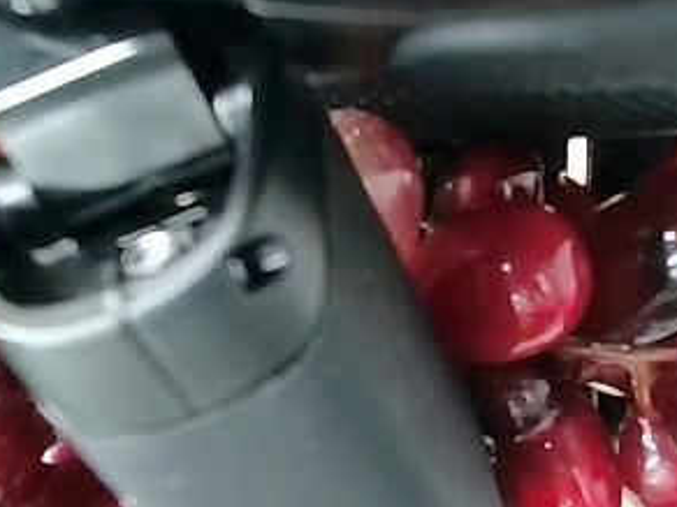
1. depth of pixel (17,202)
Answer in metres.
0.061 m
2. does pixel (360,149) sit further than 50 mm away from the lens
yes
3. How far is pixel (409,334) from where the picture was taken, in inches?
2.7 in
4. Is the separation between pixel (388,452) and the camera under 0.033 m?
no
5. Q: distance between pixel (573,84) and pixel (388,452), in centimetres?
4.1 cm
